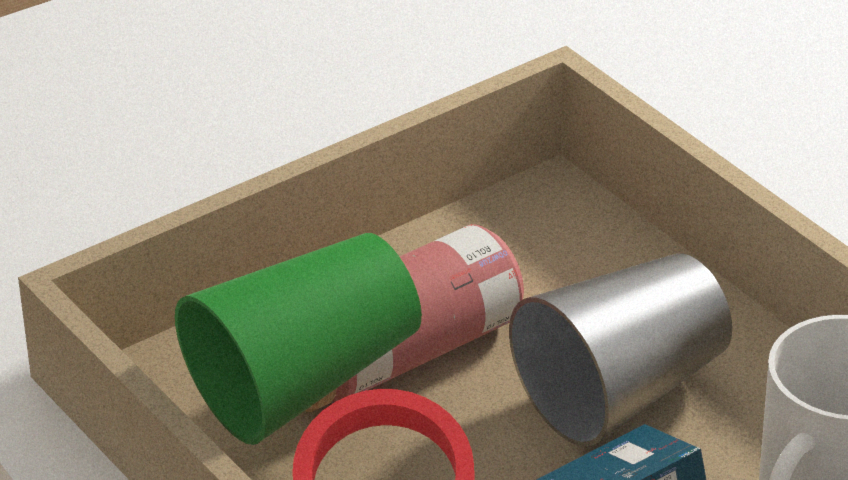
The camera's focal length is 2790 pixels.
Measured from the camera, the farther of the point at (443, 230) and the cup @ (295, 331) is the point at (443, 230).
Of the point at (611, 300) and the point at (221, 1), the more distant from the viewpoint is the point at (221, 1).
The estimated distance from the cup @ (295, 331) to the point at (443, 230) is 0.28 m.
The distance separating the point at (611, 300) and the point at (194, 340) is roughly 0.23 m.
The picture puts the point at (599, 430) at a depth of 1.58 m.
